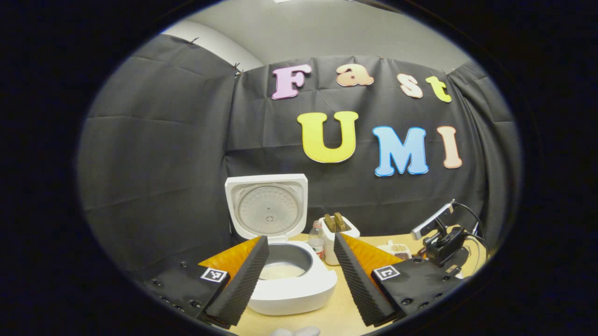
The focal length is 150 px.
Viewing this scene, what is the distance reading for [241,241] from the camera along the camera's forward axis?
94.9cm

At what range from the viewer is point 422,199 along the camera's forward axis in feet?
2.263

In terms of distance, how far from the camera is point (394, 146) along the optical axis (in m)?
0.736

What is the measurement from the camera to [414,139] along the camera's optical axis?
27.23 inches

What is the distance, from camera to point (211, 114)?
0.833 m

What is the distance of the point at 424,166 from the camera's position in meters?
0.674

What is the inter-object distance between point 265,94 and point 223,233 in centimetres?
116.0

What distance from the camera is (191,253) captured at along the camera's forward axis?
0.568 meters

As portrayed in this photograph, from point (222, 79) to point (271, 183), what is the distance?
112.4 cm

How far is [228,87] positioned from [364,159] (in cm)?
121.2

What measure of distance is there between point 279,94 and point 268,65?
1.485ft

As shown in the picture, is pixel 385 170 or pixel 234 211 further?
pixel 385 170

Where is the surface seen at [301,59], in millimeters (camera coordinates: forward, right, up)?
(915, 14, 1053)

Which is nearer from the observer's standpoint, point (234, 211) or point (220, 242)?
point (234, 211)

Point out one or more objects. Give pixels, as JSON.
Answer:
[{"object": "white rice cooker", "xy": [289, 284]}]

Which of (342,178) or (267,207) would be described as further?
(342,178)

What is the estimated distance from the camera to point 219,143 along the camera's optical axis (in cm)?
91.6

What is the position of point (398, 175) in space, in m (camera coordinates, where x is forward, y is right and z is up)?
(0.740, 0.587, -0.038)
